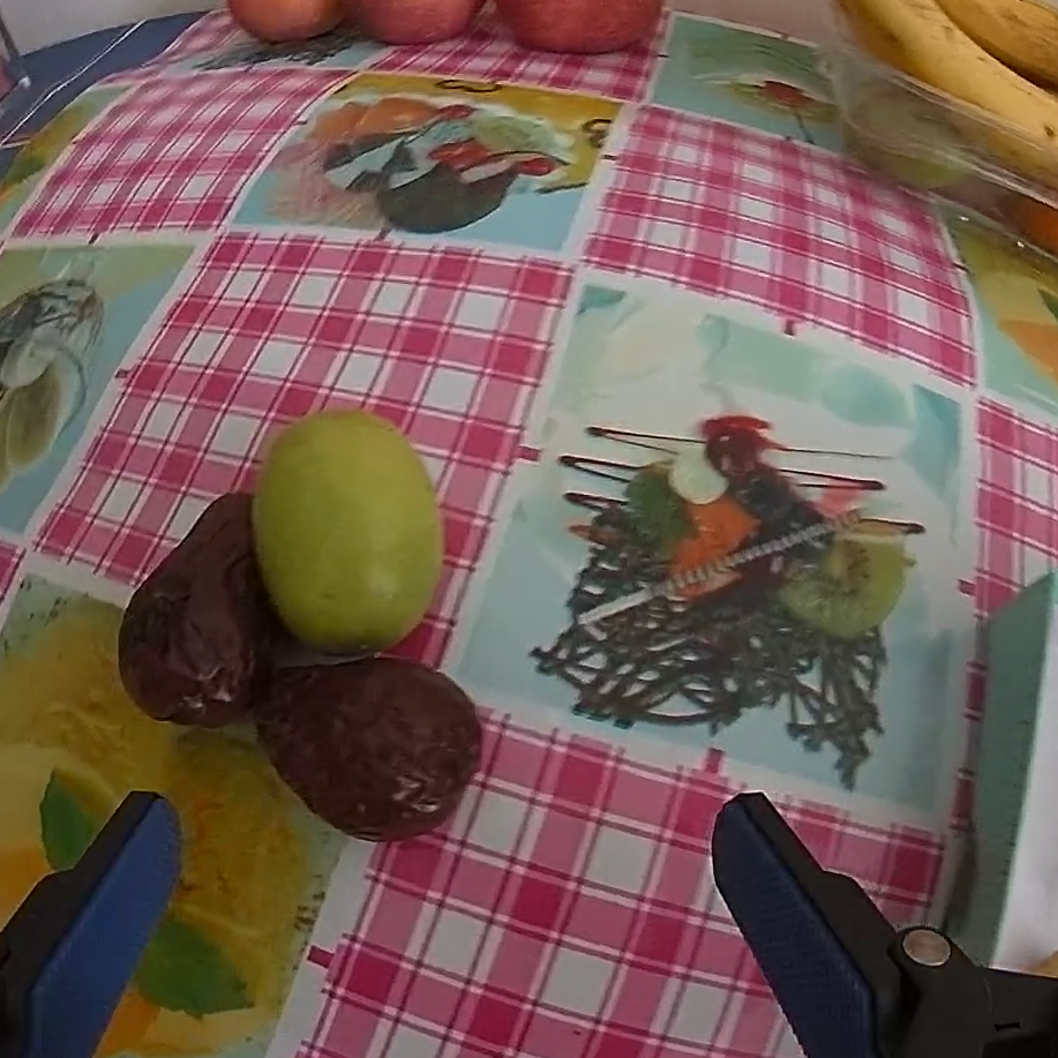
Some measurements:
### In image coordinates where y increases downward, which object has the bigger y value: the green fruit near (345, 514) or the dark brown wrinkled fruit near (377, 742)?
the dark brown wrinkled fruit

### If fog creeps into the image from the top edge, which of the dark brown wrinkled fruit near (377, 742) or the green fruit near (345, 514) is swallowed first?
the green fruit

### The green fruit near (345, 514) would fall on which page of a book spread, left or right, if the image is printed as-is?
left

